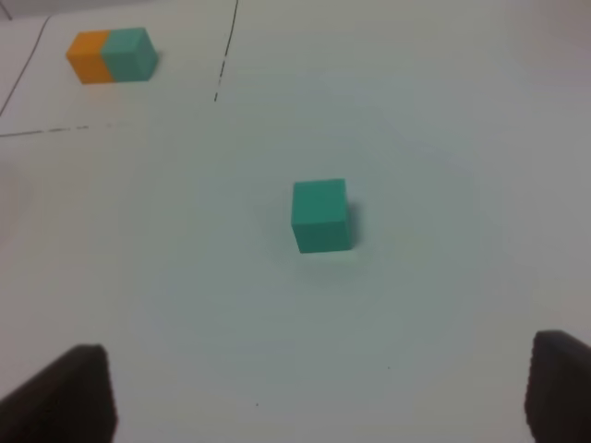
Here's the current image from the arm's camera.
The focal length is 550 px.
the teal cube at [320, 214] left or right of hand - Right
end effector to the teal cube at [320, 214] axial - 27.6 centimeters
